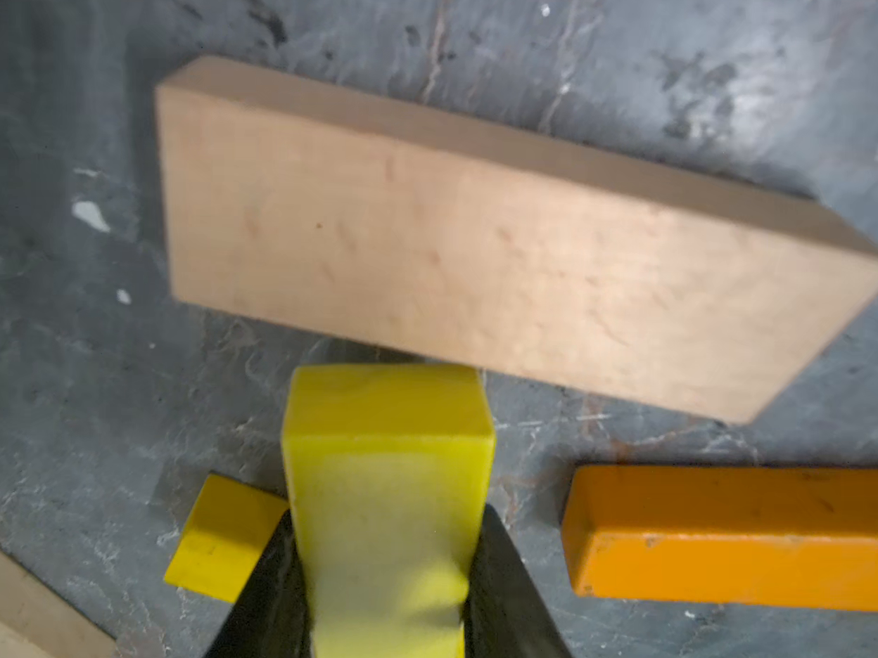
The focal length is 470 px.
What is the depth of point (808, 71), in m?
0.058
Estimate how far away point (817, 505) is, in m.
0.090
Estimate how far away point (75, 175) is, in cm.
7.4
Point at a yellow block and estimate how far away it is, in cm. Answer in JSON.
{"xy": [388, 431], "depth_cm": 6.6}
